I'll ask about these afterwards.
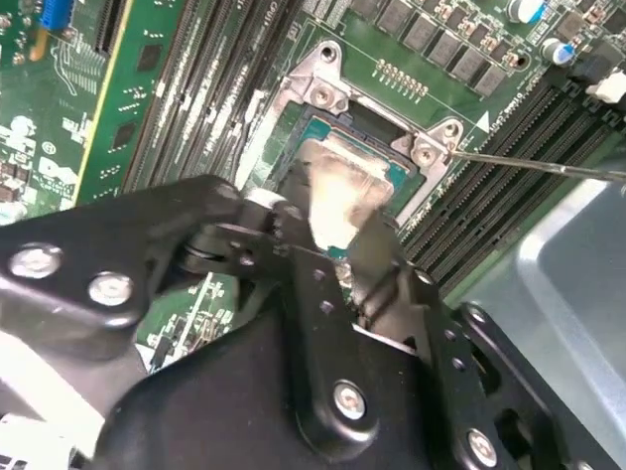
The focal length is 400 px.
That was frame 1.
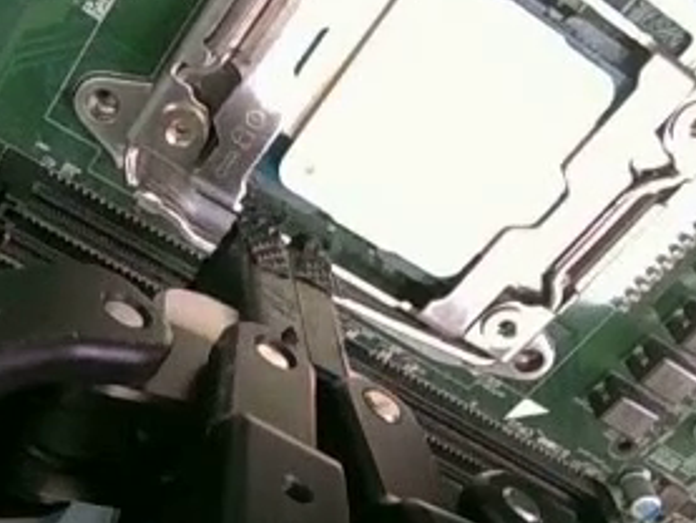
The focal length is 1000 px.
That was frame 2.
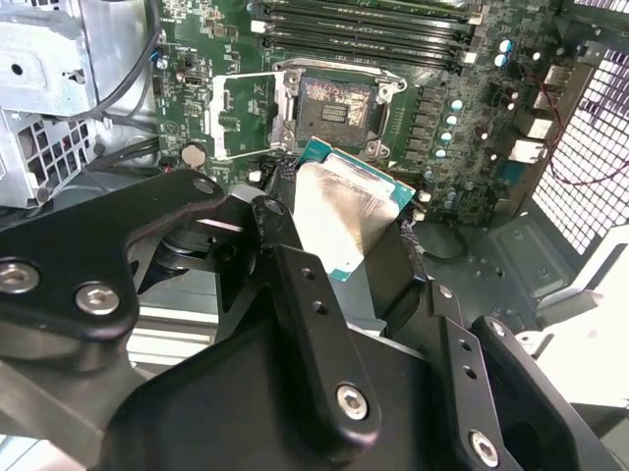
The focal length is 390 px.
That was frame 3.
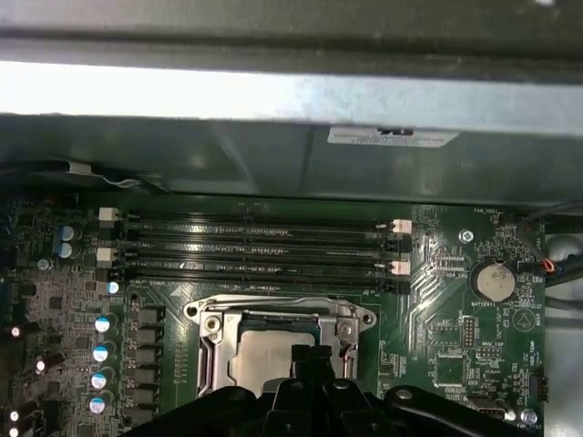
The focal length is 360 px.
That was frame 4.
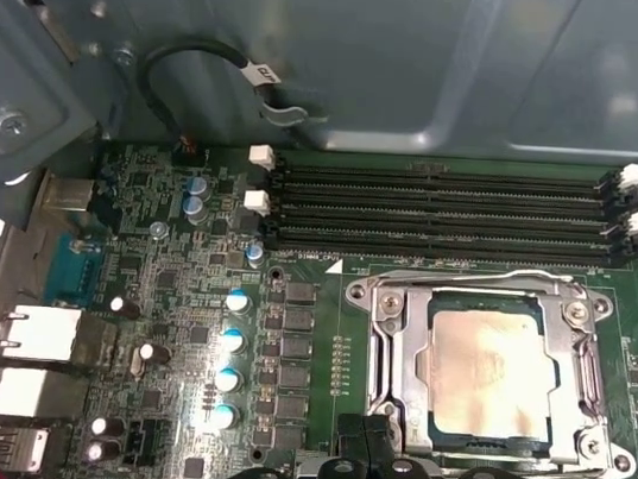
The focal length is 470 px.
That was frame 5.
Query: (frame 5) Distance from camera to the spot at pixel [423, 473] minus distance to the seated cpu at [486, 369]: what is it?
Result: approx. -0.054m
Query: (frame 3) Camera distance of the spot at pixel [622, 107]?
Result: approx. 0.229m
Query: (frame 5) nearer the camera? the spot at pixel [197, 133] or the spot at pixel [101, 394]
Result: the spot at pixel [101, 394]
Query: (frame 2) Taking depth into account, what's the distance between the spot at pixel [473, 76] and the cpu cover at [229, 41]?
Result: approx. 0.038m
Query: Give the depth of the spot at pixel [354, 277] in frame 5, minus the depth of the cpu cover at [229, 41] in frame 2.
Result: 0.029m
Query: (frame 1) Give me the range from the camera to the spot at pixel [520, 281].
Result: approx. 0.176m
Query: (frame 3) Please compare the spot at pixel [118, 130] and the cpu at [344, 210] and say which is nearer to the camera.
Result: the cpu at [344, 210]
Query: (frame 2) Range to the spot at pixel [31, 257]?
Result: approx. 0.171m
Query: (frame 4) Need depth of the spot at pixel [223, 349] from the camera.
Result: approx. 0.186m
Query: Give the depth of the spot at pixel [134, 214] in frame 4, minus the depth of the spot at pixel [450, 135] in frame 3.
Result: -0.119m
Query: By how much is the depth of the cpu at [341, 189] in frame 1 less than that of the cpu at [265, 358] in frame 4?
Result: 0.024m
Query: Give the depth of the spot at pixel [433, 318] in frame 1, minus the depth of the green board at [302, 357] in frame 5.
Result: -0.069m
